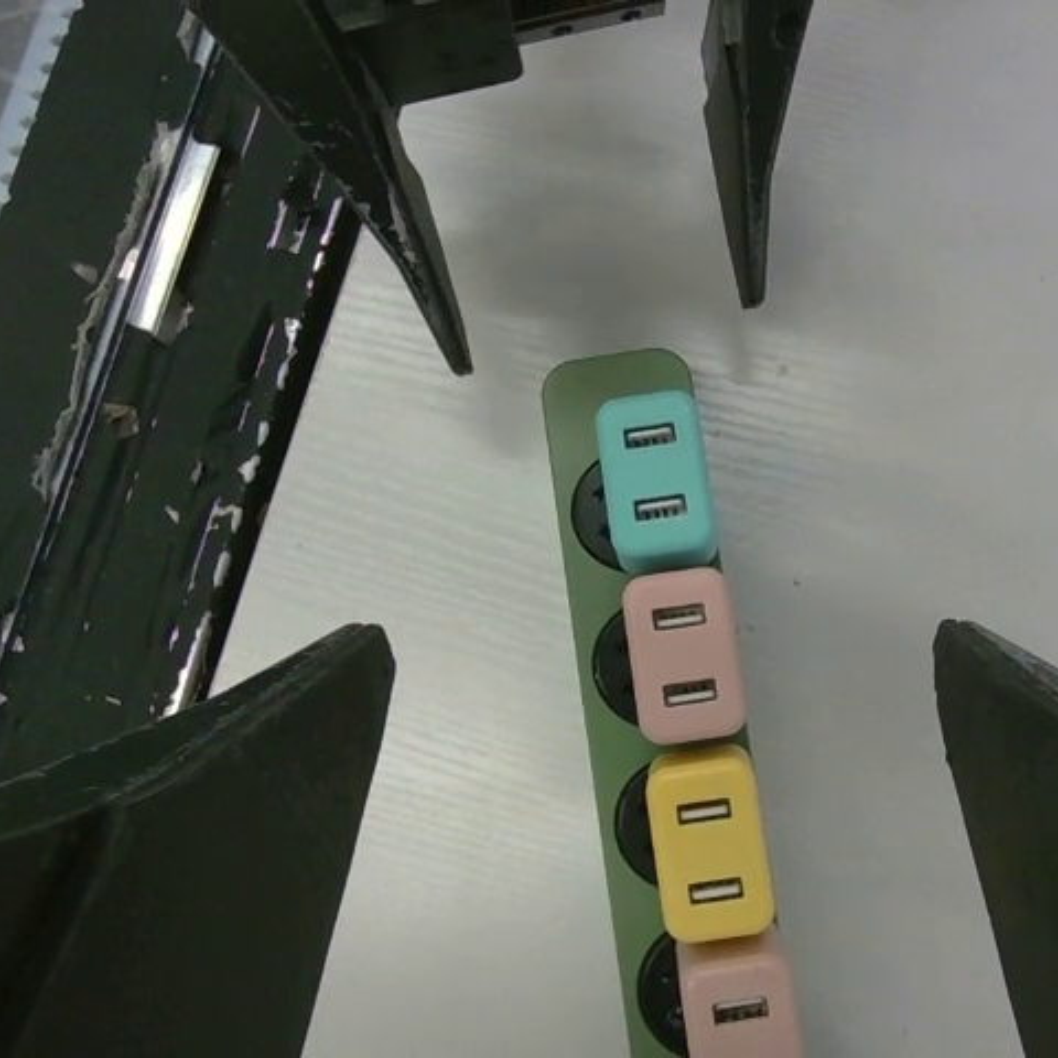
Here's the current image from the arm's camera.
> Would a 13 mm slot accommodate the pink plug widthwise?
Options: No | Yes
No
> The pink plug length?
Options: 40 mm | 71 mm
40 mm
